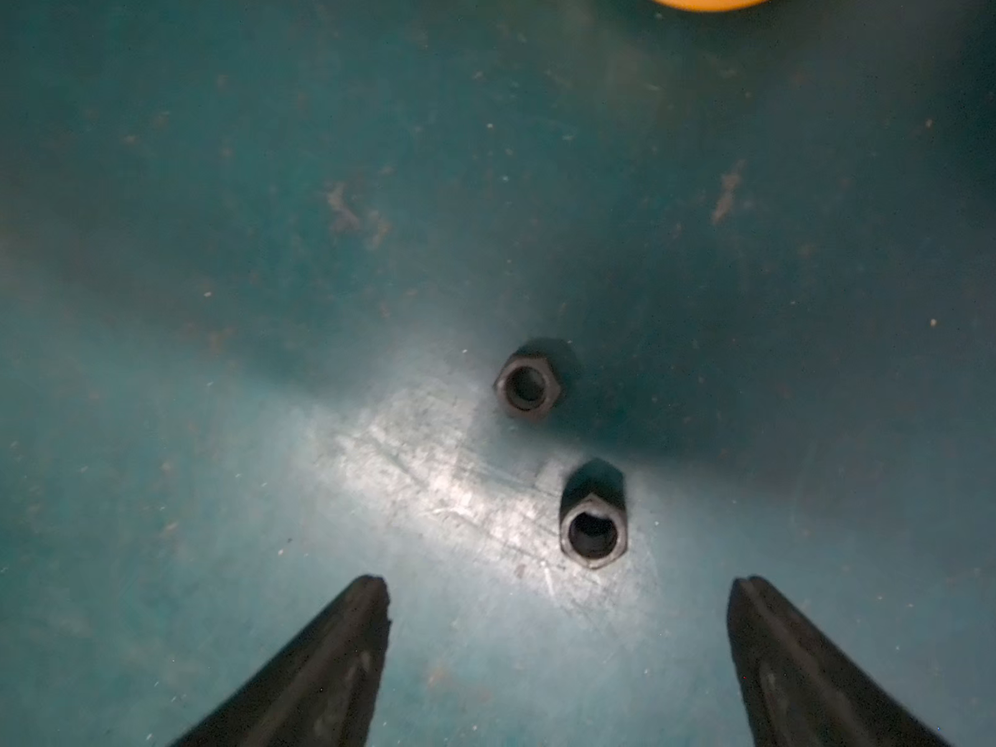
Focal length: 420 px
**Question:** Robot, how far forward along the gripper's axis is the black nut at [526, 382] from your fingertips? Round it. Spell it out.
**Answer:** two inches

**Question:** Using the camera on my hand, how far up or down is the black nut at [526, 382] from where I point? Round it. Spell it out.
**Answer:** up by one inch

